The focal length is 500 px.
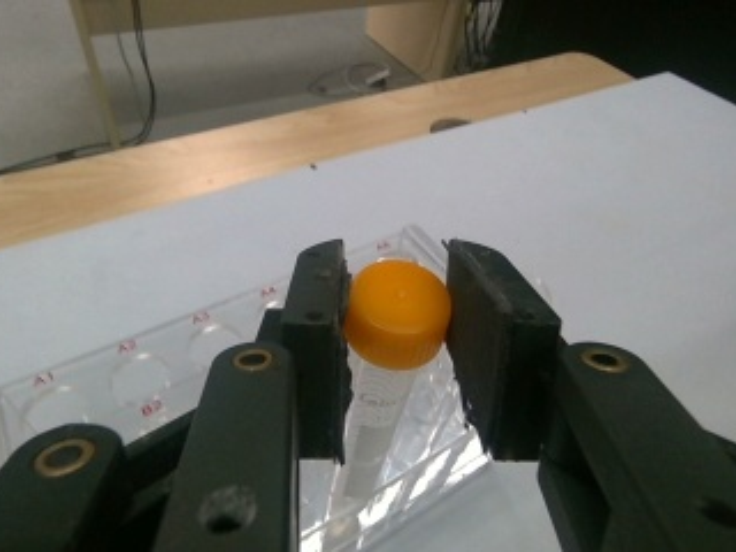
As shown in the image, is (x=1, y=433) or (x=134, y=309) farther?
(x=134, y=309)

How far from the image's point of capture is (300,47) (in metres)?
2.076

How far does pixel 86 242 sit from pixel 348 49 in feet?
6.762

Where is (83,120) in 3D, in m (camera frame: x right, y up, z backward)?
(-0.924, 0.505, -1.572)

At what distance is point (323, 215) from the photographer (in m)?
0.310

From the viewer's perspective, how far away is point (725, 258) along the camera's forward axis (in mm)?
323

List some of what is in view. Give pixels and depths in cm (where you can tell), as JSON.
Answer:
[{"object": "clear plastic rack", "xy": [123, 385]}, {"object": "orange-capped tube", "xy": [394, 313], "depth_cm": 8.9}]

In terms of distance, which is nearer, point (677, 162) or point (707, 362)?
point (707, 362)

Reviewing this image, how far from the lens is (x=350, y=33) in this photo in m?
2.222

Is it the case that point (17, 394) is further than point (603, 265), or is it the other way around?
point (603, 265)

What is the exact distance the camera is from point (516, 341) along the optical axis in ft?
0.251

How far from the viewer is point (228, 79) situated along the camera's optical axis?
1824 mm

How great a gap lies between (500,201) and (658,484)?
0.986 feet

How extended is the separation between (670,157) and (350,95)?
1562 millimetres

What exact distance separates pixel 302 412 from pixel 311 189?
0.854 ft

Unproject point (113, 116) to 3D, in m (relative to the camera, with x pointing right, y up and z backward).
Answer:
(-0.814, 0.512, -1.554)

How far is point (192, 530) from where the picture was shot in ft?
0.154

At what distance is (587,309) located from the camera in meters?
0.281
